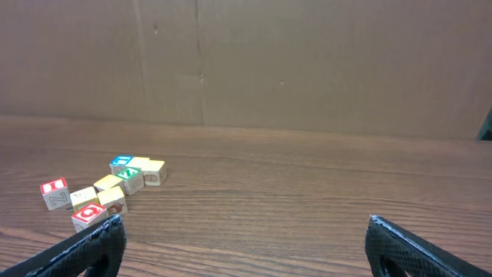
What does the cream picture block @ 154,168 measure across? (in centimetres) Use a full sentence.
The width of the cream picture block @ 154,168 is 3.7 centimetres.
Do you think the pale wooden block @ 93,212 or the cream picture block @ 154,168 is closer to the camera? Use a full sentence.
Of the pale wooden block @ 93,212 and the cream picture block @ 154,168, the shallower in depth is the pale wooden block.
